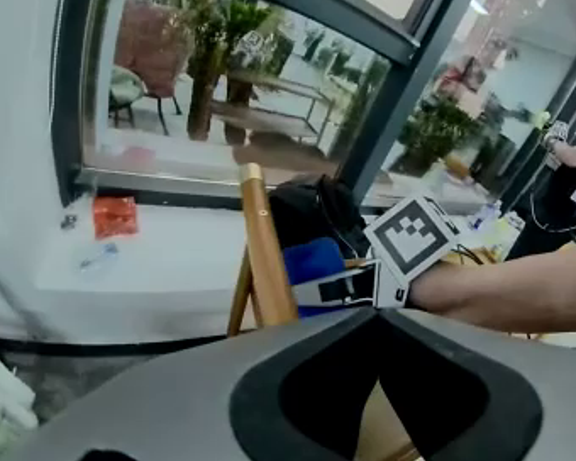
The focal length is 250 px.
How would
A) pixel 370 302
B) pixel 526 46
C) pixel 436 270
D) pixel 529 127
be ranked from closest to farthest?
pixel 436 270 < pixel 370 302 < pixel 526 46 < pixel 529 127

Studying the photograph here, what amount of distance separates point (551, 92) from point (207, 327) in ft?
7.71

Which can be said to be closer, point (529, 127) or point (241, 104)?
point (241, 104)

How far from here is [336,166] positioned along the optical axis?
97.4 cm

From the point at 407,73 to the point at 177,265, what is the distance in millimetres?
837

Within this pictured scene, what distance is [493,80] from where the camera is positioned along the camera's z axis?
843 millimetres

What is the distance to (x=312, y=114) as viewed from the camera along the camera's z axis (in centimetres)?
79.3

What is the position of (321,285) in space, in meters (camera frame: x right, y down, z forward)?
(0.033, 0.059, 0.273)

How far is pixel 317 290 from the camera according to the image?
0.27m

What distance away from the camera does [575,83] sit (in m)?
0.88

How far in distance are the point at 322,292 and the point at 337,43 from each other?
0.71 metres

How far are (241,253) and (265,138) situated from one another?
1.232 feet

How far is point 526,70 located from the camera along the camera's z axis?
2.719 ft

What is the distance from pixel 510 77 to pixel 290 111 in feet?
4.01

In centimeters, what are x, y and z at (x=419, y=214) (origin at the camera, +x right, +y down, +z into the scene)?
(11.6, -1.2, 20.7)

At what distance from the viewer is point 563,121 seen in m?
1.06

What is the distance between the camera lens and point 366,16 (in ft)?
1.62

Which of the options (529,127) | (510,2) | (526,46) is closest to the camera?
(510,2)

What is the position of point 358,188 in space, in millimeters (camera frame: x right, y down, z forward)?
(250, -149, 894)

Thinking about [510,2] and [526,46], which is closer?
[510,2]

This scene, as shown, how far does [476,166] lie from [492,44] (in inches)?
32.10

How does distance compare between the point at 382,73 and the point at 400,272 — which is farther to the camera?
the point at 382,73

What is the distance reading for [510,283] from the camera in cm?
15.8
